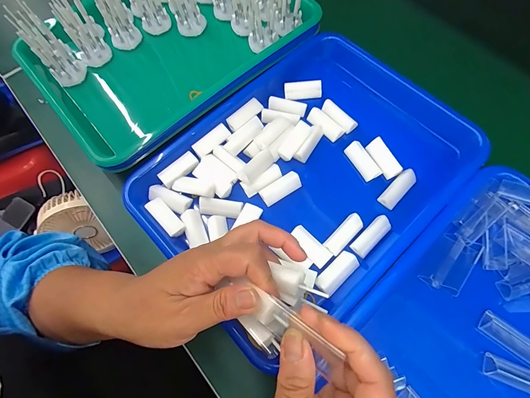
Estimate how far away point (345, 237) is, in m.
0.304
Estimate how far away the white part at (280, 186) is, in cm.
32.7
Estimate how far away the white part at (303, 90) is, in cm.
37.0
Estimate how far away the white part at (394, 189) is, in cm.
32.3
